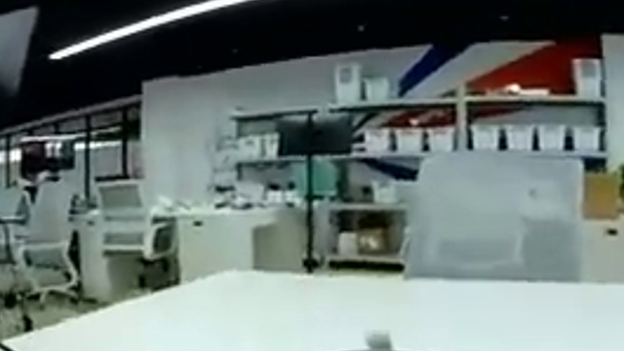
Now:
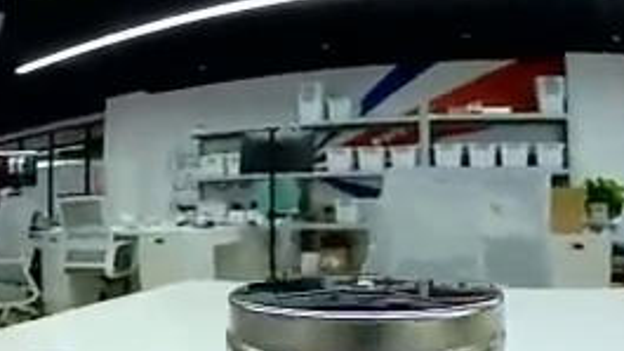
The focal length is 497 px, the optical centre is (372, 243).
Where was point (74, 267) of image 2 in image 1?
[112, 249]
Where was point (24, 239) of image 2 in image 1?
[63, 223]
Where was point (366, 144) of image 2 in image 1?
[403, 126]
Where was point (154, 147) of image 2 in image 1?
[191, 128]
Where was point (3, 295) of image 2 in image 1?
[43, 280]
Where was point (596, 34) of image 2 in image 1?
out of view
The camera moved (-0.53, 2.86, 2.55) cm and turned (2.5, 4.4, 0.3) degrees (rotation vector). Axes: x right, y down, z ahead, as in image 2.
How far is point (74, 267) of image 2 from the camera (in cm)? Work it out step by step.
In image 1: (112, 249)
Lens distortion: too large to triangulate
Estimated depth ≈ 314.6 cm
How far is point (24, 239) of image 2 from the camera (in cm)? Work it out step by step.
In image 1: (63, 223)
Lens distortion: too large to triangulate
Estimated depth ≈ 229.1 cm
